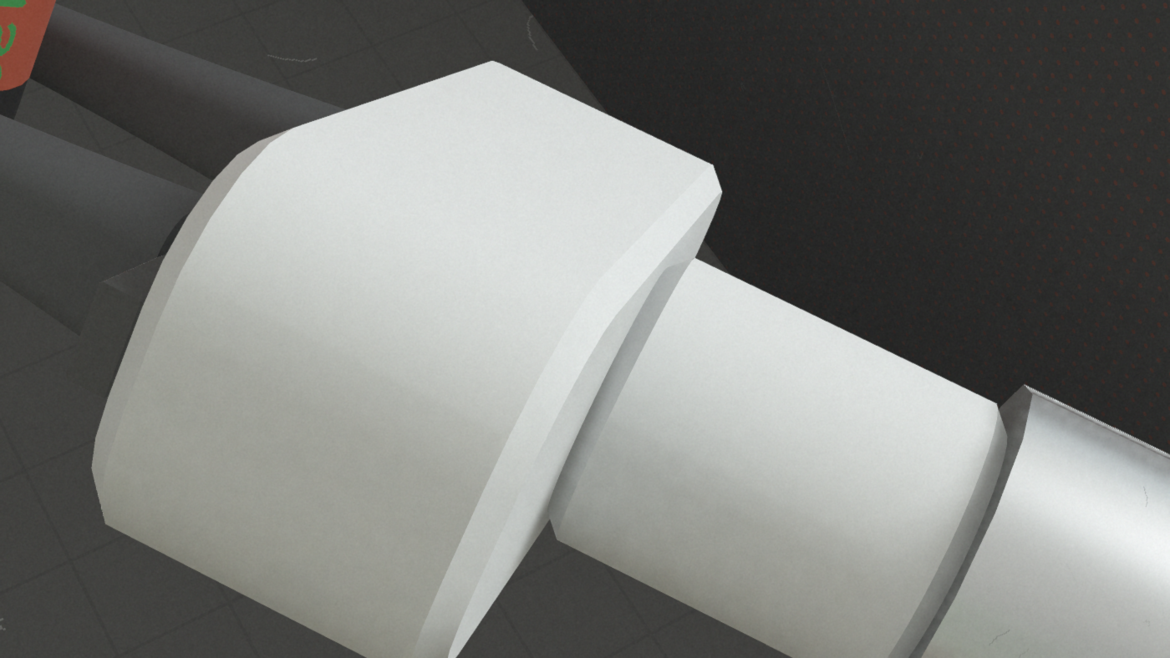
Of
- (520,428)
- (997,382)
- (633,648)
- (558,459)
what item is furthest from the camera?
(997,382)

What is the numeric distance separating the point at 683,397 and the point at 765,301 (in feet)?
0.073

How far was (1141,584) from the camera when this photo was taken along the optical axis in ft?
0.785

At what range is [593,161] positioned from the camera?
274 millimetres

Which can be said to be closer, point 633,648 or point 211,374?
point 211,374

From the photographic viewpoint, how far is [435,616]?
210 millimetres

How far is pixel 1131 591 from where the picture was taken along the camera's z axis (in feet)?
0.785

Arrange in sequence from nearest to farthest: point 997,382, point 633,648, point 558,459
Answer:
1. point 558,459
2. point 633,648
3. point 997,382

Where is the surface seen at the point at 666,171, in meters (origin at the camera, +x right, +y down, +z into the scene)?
(0.013, -0.025, 0.290)

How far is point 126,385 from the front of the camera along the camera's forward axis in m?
0.210

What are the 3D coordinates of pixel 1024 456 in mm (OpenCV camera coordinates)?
(58, 17, 246)

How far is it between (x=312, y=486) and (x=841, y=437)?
7.7 centimetres

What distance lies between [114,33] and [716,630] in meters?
0.383

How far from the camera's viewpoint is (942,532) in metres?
0.245

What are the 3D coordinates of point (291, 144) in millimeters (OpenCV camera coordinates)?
(-34, -22, 217)

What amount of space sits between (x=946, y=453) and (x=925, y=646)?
0.085 feet

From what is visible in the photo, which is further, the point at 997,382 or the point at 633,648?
the point at 997,382

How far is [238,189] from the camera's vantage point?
0.209m

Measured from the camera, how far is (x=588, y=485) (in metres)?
0.252

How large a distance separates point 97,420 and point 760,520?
0.461 m

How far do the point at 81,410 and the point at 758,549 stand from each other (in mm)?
464

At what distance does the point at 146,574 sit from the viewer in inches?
24.89
